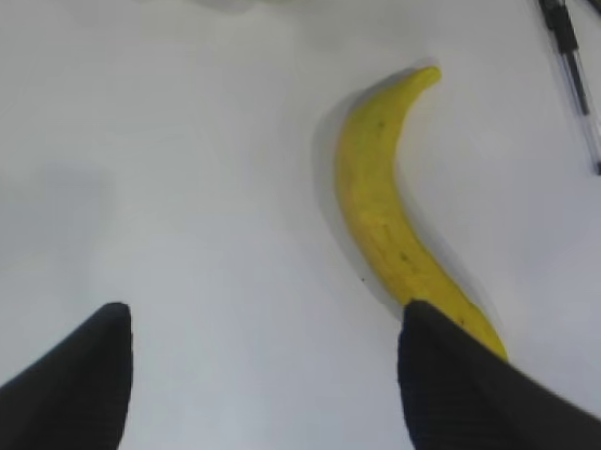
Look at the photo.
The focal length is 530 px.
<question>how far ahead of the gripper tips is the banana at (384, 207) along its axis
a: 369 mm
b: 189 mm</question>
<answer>b</answer>
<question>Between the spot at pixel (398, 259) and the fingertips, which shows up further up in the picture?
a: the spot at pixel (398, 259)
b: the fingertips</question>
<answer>a</answer>
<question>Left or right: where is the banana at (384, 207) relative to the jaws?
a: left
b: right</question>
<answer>b</answer>
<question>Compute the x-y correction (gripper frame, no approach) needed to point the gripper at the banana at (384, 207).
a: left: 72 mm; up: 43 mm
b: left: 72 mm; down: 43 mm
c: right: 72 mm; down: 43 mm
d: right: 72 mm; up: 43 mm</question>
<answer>c</answer>
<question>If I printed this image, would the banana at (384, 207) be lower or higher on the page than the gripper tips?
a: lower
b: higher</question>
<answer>b</answer>
